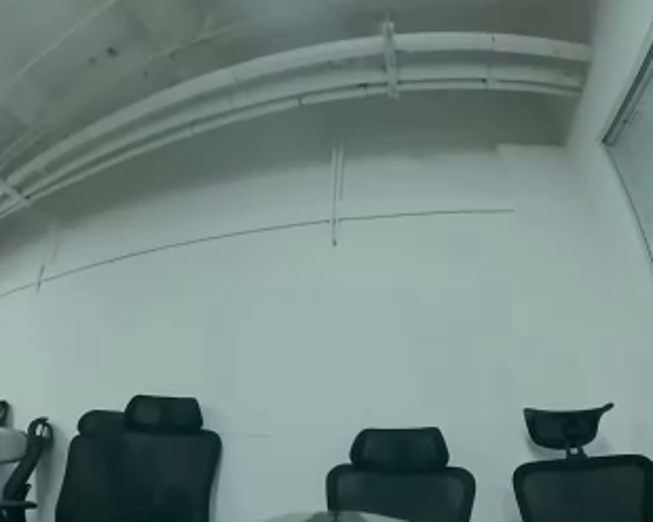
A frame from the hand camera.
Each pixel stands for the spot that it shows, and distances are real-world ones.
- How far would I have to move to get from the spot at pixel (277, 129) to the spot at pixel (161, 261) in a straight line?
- Best guess: 112.7 cm.
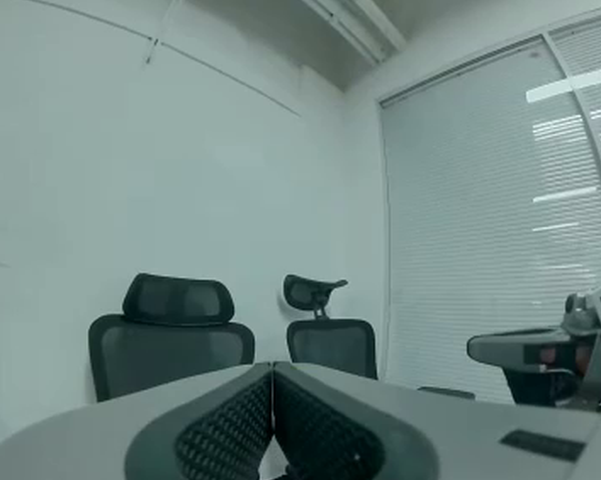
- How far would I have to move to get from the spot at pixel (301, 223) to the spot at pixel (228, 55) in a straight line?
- Best guess: 99.4 cm.
